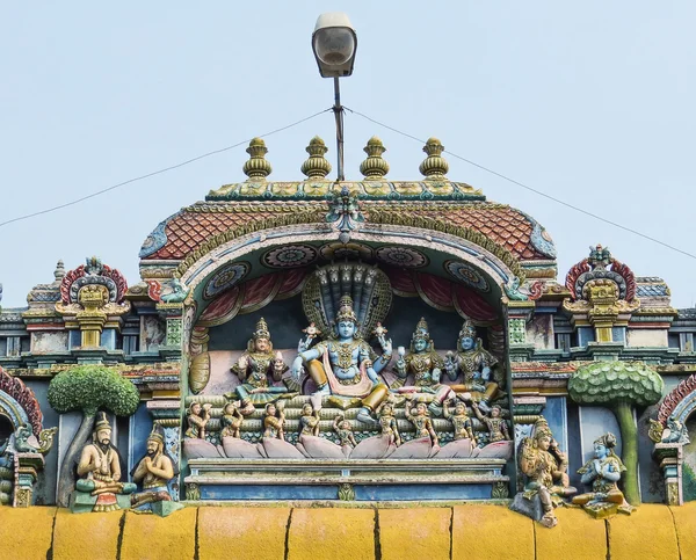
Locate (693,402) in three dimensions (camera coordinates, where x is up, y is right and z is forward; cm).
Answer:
(-127, 357, 1908)

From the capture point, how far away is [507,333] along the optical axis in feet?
63.8

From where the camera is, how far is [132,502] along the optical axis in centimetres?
1859

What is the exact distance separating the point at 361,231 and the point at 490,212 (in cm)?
159

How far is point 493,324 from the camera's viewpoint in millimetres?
20188

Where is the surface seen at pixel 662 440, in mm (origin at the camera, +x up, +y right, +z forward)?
(-1634, 3214, 18844)

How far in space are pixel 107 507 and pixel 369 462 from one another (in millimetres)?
2694

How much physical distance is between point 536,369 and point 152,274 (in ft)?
13.9

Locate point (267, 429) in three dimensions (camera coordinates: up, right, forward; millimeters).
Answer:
(-1549, -834, 19109)

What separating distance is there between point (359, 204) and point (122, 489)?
413cm

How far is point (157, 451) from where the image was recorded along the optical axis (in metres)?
18.8

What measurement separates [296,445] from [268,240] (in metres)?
2.28

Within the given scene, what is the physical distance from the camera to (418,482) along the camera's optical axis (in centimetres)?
1886

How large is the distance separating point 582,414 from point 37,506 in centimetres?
567

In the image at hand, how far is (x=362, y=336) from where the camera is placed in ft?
66.2

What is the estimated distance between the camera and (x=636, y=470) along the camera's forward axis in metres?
18.8

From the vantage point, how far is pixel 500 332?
2009 cm

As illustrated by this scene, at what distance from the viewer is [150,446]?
61.6 ft
